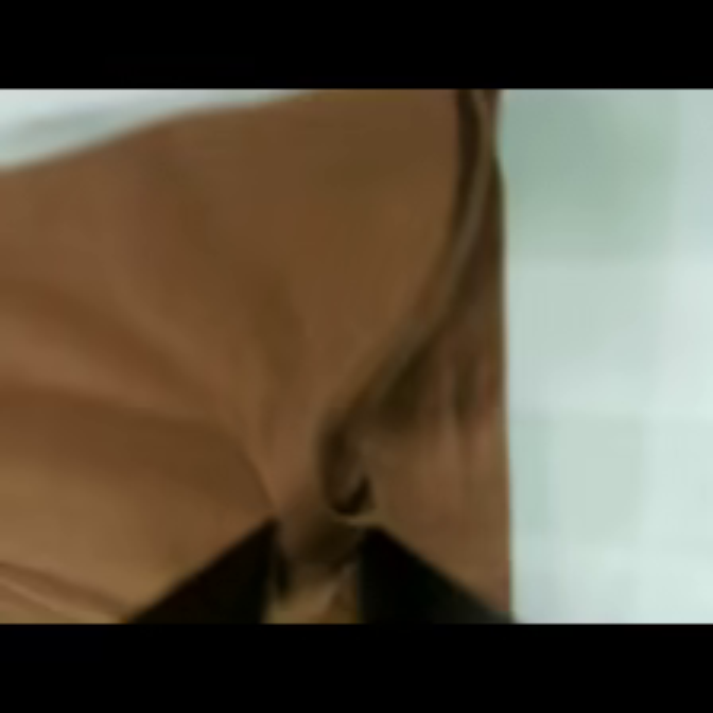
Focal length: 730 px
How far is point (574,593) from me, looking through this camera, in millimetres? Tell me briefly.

The range from the camera to point (574,593) is 218 mm.

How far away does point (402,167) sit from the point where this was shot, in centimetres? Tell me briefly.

The range from the camera to point (402,167) is 19.0 cm.

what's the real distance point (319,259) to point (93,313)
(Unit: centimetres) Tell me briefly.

The actual distance between point (319,259) and point (93,313) is close to 8.7 cm.

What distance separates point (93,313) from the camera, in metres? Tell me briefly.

The range from the camera to point (93,313) is 0.250 m.

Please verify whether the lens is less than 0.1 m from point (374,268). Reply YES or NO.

NO

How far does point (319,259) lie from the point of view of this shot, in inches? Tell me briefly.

Looking through the camera, point (319,259) is about 8.3 in away.

